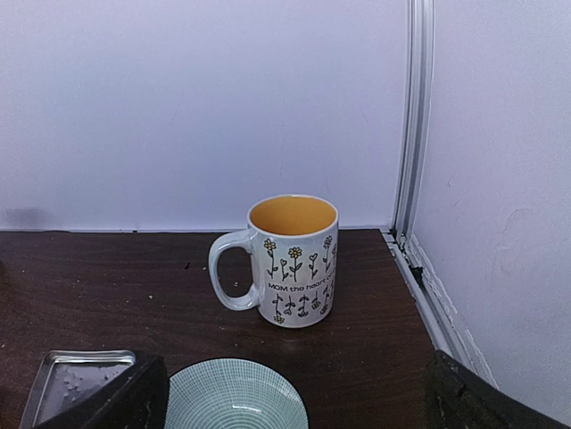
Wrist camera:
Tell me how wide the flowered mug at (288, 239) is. 117 mm
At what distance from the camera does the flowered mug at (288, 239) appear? 249 mm
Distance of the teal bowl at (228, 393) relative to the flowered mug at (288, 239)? 135 mm
